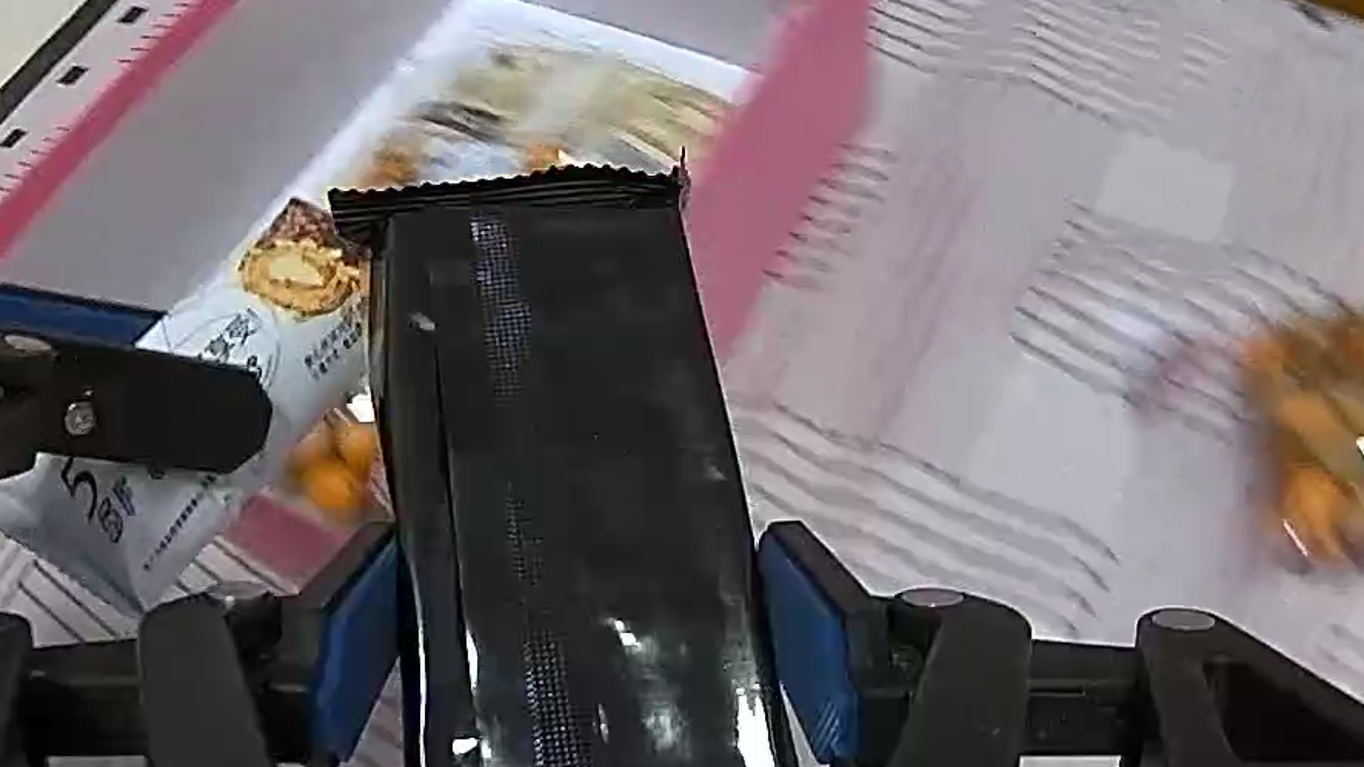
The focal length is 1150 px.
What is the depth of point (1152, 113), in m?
0.42
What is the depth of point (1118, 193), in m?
0.40
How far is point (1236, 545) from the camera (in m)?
0.30
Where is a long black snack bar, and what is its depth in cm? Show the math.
Location: (575, 456)
Opposite edges: (399, 548), (747, 510)
Span in the image = sqrt((747 - 399)^2 + (548 - 510)^2) = 350 px
Physical span ≈ 4.2 cm
Distance = focal length * physical span / span in the image = 1150 * 4.2 / 350 = 13.8 cm
